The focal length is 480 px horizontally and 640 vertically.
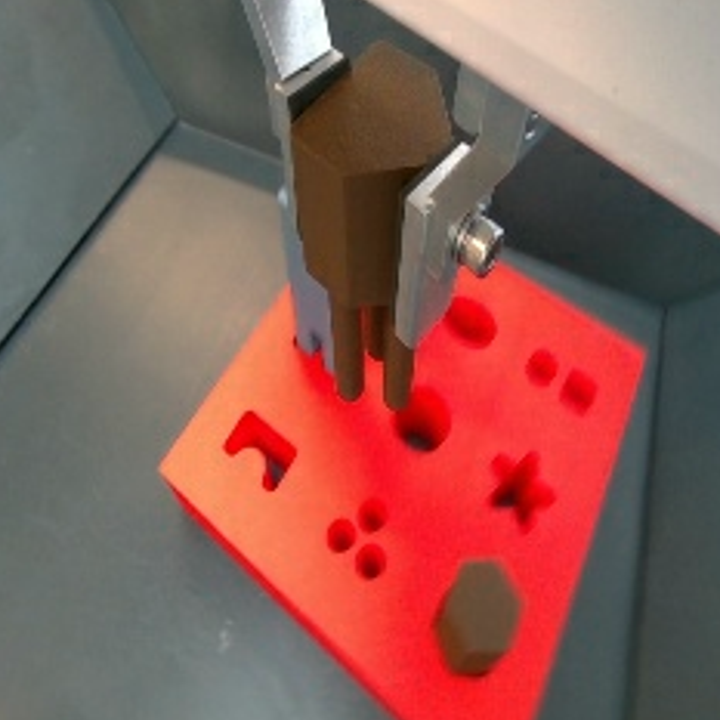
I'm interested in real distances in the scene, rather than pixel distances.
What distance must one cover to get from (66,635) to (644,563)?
0.374 meters

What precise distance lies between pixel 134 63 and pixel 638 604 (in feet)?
1.836

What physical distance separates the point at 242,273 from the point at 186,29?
0.597 ft

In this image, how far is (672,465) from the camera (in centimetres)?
33.6

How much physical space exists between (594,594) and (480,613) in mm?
143

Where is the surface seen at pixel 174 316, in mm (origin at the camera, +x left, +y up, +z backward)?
(157, 28, -402)

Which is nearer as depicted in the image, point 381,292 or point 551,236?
point 381,292

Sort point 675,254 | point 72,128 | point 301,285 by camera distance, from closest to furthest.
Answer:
point 301,285, point 675,254, point 72,128

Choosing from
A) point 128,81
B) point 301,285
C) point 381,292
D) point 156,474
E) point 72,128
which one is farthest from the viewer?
point 128,81

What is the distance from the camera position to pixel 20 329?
15.53 inches

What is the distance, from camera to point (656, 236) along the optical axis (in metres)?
0.372

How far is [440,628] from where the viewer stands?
23.9 centimetres

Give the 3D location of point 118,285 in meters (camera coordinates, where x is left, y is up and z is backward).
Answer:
(0.212, 0.049, -0.415)

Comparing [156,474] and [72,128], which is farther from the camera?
[72,128]

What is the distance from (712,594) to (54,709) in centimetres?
39.0

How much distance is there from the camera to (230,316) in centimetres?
40.2

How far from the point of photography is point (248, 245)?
434 mm

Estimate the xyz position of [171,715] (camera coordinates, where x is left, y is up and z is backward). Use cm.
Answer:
(11.2, -15.9, -28.3)

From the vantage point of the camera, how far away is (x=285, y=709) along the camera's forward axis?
286 mm

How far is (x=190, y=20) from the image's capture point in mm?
428

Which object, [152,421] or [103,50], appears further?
[103,50]

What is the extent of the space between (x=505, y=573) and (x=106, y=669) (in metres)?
0.245

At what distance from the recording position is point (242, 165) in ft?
1.566
